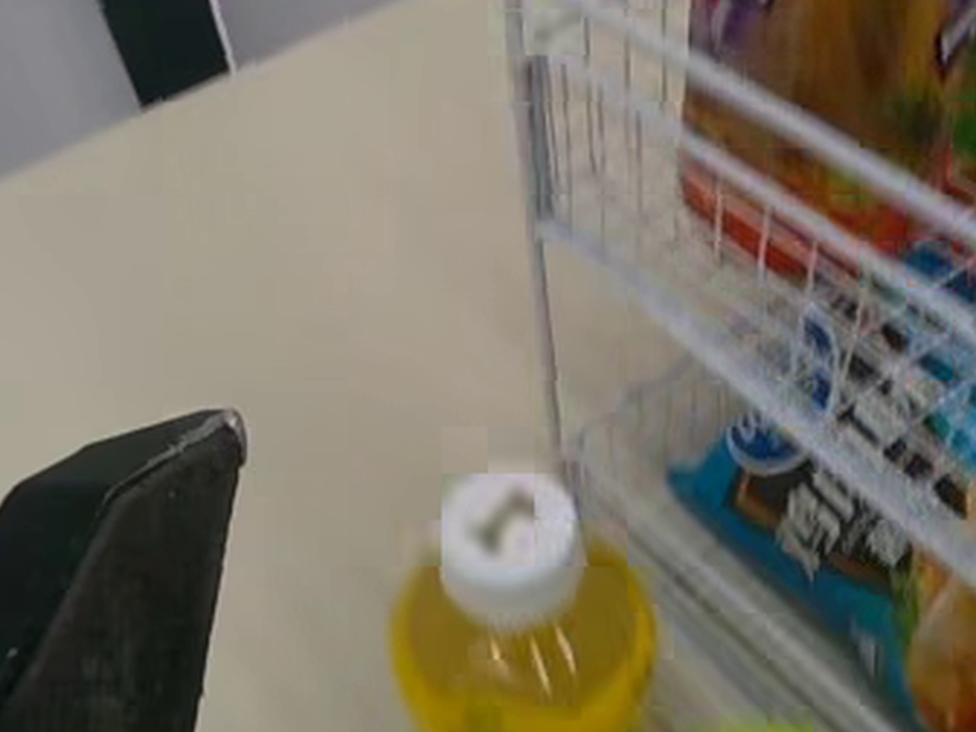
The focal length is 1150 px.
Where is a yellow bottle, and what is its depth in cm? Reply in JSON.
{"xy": [524, 631], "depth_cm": 24.4}
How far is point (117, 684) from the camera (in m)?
0.072
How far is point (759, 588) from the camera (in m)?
0.370
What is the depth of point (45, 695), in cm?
6.3
